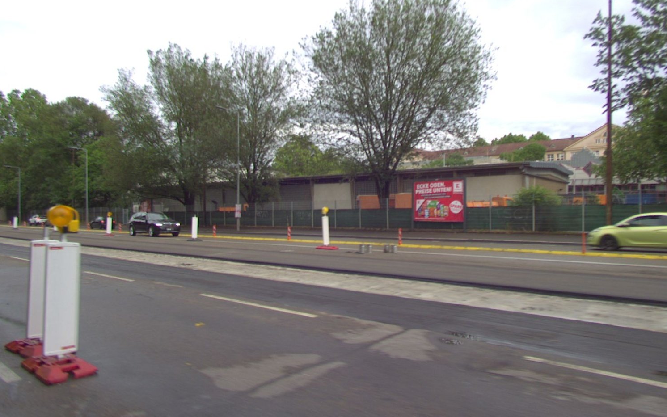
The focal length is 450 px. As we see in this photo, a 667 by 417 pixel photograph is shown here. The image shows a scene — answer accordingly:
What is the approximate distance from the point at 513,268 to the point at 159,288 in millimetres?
8615

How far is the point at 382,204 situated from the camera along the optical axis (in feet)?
108

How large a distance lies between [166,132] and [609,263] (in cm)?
4617

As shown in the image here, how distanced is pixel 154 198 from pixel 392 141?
3031 centimetres

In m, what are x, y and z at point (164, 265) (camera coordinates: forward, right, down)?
(15.64, -5.92, 1.94)

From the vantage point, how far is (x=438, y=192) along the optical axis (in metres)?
28.8

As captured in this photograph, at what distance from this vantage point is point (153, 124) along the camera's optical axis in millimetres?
44625

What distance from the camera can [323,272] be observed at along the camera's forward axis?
1179 cm

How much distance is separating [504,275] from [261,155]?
32013 millimetres

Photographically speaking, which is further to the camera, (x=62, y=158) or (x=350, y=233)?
(x=62, y=158)

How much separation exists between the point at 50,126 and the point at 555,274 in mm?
84822

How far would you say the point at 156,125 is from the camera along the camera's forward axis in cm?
4475

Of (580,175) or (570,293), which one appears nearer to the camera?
(570,293)

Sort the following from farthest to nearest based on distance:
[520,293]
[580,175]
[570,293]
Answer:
1. [580,175]
2. [520,293]
3. [570,293]

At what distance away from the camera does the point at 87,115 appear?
74.3 metres

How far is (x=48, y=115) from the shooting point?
7620 centimetres

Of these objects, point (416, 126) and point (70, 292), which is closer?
point (70, 292)

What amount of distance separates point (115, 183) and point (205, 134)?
10.8 meters

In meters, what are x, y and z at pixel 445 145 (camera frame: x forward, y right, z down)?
(29.87, 7.46, -4.07)

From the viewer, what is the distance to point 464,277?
10236mm

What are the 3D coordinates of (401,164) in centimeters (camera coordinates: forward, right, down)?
(3233, 492, -310)

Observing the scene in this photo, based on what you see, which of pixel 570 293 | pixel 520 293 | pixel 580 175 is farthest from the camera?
pixel 580 175

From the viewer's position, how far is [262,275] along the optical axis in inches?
472
